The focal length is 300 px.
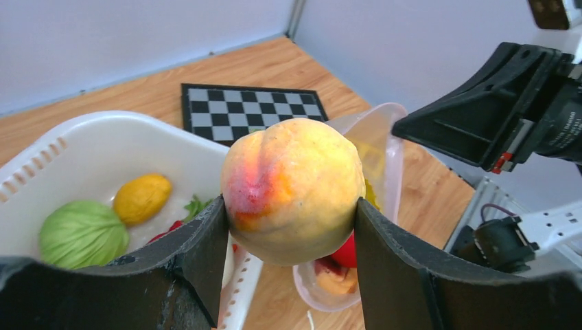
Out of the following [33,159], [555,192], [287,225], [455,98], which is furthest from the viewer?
[555,192]

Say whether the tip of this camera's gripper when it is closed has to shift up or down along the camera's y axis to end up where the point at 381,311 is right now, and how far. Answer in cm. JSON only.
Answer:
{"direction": "down", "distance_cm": 2.7}

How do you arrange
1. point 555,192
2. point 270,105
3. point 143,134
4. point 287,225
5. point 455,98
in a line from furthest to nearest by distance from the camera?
point 555,192 > point 270,105 > point 143,134 > point 455,98 > point 287,225

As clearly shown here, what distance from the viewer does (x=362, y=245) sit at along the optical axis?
0.380 feet

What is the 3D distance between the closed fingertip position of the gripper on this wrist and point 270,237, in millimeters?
29

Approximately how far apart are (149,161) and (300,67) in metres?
0.542

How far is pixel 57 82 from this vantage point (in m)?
0.551

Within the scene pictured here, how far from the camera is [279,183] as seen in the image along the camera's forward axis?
12.0 cm

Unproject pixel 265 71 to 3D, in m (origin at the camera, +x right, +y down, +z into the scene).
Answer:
(-0.083, -0.255, 0.789)

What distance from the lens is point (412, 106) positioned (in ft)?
2.728

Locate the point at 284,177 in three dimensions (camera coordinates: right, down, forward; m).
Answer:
(-0.005, 0.004, 0.120)

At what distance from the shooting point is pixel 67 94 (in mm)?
578

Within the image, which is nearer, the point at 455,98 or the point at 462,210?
the point at 455,98

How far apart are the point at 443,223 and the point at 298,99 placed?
1.409ft

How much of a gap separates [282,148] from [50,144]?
35.2 cm

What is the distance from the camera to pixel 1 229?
309 mm

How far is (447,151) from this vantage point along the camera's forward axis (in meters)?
0.262

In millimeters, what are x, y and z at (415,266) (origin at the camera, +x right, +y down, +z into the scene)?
(28, 23, 69)

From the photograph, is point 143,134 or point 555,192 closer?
point 143,134

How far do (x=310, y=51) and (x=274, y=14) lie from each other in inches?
6.48

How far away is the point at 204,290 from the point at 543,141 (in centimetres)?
28.0

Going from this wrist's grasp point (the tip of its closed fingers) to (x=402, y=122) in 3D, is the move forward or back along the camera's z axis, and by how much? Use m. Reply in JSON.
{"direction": "forward", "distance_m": 0.115}

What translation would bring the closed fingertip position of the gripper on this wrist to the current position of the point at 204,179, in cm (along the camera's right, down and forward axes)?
(-14.1, 0.1, 31.2)

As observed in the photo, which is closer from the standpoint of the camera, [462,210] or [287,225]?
[287,225]

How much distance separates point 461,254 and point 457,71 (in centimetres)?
43.6

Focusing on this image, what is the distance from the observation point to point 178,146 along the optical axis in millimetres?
422

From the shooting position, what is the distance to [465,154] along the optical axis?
262 millimetres
